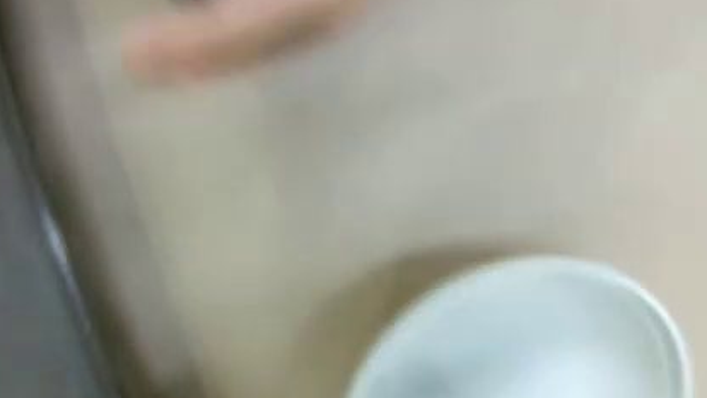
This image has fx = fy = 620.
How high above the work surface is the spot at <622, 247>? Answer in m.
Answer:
Approx. 0.000 m.
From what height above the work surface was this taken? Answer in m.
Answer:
Approx. 0.197 m.
